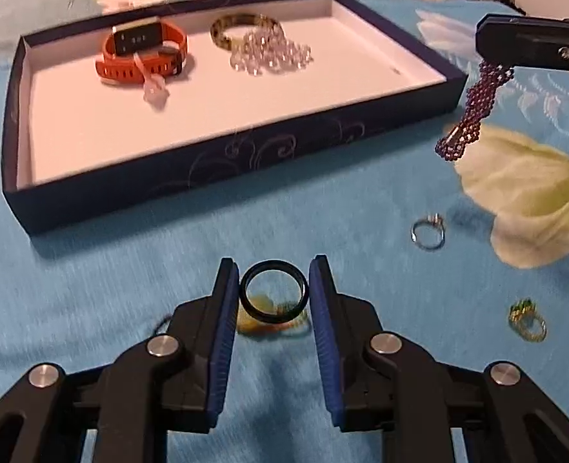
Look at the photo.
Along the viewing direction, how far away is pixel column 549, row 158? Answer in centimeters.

25 centimeters

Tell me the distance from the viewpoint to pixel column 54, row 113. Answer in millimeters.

228 millimeters

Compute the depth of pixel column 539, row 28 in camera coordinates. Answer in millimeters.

120 millimeters

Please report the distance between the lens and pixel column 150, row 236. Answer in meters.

0.18 meters

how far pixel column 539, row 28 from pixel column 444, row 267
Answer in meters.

0.12 meters

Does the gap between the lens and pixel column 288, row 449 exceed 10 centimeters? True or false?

true

